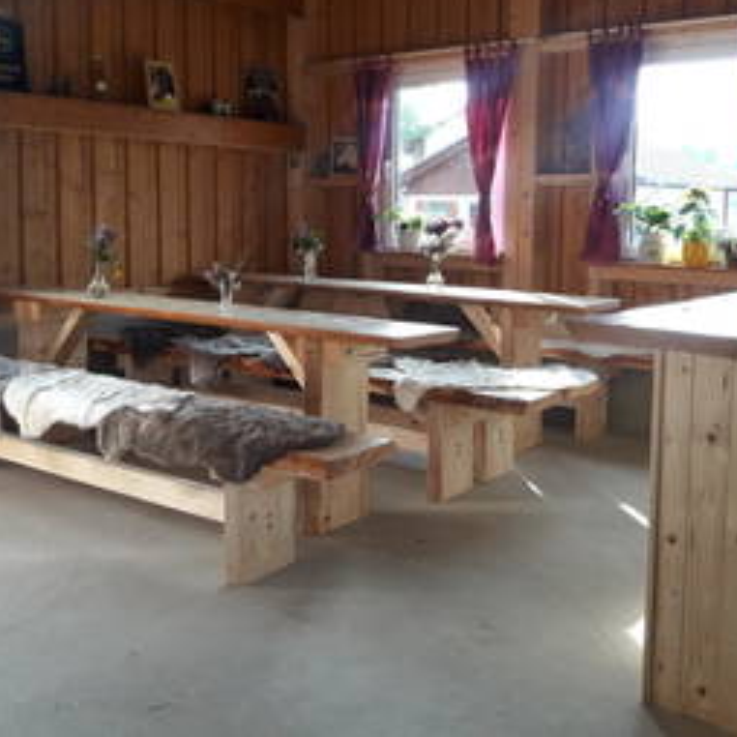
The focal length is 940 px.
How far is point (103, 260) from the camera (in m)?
4.230
